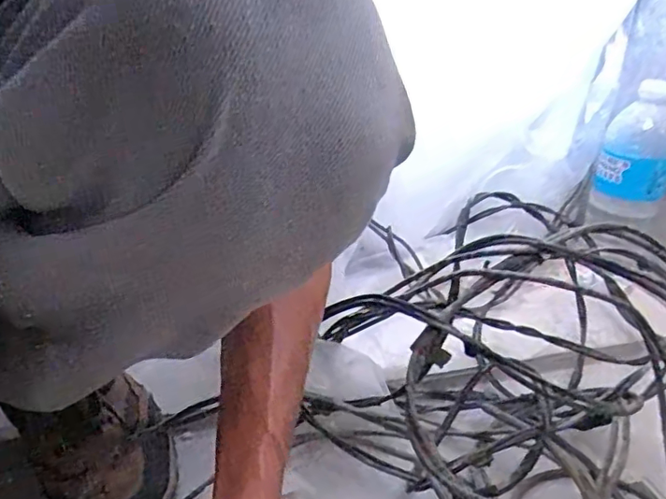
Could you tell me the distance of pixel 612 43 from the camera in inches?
25.49

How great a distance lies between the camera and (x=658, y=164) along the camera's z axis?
617 mm

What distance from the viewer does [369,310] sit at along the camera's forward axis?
451 millimetres

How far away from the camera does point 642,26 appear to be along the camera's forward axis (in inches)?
26.25

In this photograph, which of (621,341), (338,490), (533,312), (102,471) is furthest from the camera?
(533,312)

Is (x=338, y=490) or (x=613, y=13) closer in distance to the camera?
(x=338, y=490)

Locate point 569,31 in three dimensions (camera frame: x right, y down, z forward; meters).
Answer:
(0.296, -0.274, 0.687)

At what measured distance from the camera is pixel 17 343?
0.252 metres

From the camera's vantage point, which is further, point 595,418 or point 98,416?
point 595,418

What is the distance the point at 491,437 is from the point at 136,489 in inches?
12.12

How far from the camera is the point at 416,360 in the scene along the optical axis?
360mm

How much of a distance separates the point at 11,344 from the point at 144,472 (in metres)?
0.216

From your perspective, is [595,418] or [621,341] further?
[621,341]

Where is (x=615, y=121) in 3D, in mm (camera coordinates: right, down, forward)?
(345, -157, 670)

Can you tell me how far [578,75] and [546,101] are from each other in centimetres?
4.7

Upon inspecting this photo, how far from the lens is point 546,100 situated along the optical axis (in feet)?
2.333

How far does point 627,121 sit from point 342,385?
1.547ft

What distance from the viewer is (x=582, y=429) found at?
0.516 meters

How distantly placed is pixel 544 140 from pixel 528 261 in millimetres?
372

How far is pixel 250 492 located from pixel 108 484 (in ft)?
0.669

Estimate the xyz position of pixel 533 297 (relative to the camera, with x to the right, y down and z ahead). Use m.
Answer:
(0.250, 0.060, 0.682)

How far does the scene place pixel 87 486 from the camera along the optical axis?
0.409m

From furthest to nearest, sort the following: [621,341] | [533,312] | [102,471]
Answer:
[533,312] > [621,341] > [102,471]
